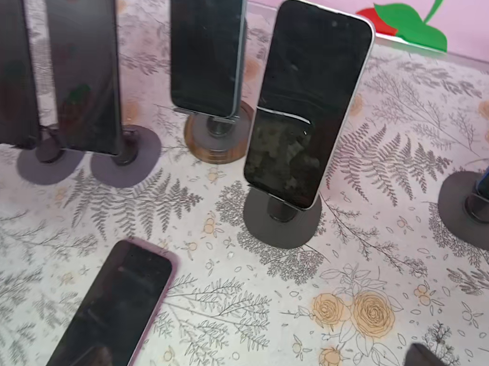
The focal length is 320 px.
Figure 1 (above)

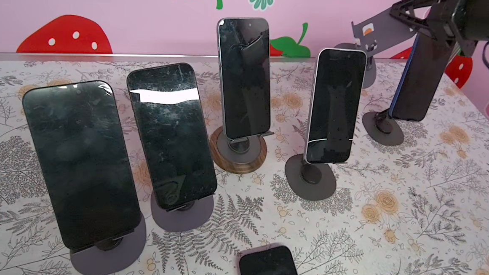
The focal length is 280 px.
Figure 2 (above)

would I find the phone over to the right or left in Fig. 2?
left
